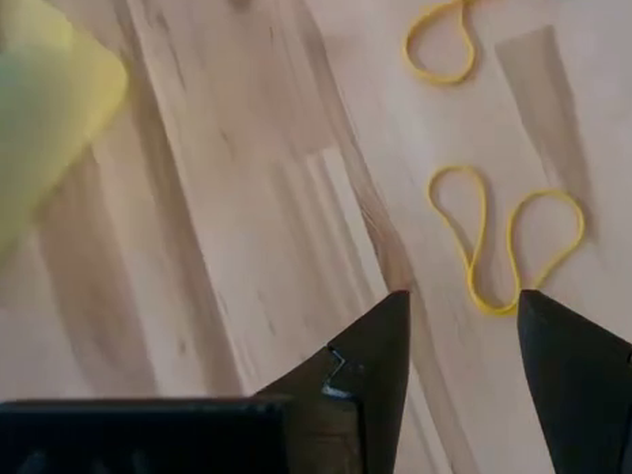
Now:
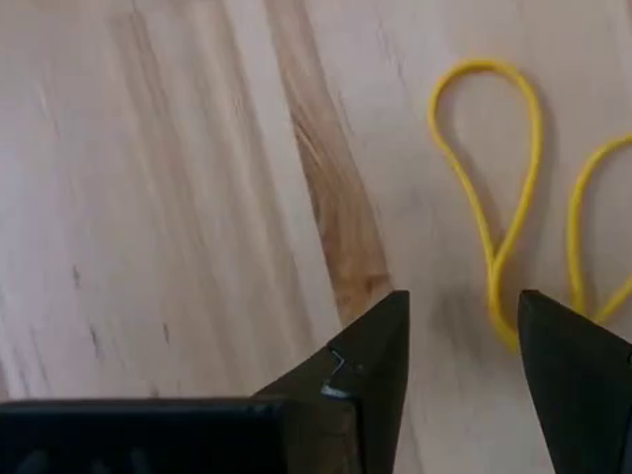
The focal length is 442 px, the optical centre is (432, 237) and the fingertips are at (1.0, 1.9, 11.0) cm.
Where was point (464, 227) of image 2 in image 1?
[452, 251]
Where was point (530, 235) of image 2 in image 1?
[487, 251]
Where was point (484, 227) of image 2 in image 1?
[462, 249]
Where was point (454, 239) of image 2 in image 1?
[448, 258]
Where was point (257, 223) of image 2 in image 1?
[347, 264]
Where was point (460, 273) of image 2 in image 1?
[452, 275]
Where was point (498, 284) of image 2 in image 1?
[472, 278]
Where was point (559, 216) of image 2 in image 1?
[502, 239]
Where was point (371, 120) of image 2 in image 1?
[397, 202]
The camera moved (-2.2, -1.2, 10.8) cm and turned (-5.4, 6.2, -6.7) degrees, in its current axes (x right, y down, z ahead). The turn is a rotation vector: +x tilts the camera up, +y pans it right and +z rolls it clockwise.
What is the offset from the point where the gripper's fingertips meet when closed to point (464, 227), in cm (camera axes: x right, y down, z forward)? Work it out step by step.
In image 1: (452, 251)
Lens distortion: small
Without the rotation = (452, 251) rotated by (5.4, -6.2, 6.7) degrees = (405, 209)
Shift in x = 405 − 464 = -59 px
Pixels from centre = 405 − 432 = -27 px
Depth = (focal length × move right − pixels from centre × move ahead) / shift = (442 × (-2.2) − (-27) × 10.8) / (-59) = (-972.4 − (-291.6)) / (-59) = -680.8 / (-59) = 11.5 cm
Right of the camera = (x − centre x) × depth / focal length = (464 − 432) × 11.5 / 442 = 0.8 cm
Down from the camera = (y − centre y) × depth / focal length = (227 − 237) × 11.5 / 442 = -0.3 cm
From the fingertips = (right, down, depth) − fingertips = (0.8, -0.3, 11.5) − (1.0, 1.9, 11.0) = (-0.2, -2.2, 0.5) cm
Between the fingers? no
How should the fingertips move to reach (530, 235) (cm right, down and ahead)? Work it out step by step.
In image 1: (487, 251)
Lens distortion: small
Without the rotation = (487, 251) rotated by (5.4, -6.2, 6.7) degrees = (439, 213)
Shift in x = 439 − 530 = -91 px
Pixels from centre = 439 − 432 = 7 px
Depth = (focal length × move right − pixels from centre × move ahead) / shift = (442 × (-2.2) − 7 × 10.8) / (-91) = (-972.4 − 75.6) / (-91) = -1048 / (-91) = 11.5 cm
Right of the camera = (x − centre x) × depth / focal length = (530 − 432) × 11.5 / 442 = 2.5 cm
Down from the camera = (y − centre y) × depth / focal length = (235 − 237) × 11.5 / 442 = -0.1 cm
From the fingertips = (right, down, depth) − fingertips = (2.5, -0.1, 11.5) − (1.0, 1.9, 11.0) = (1.5, -2.0, 0.5) cm
Between the fingers? maybe
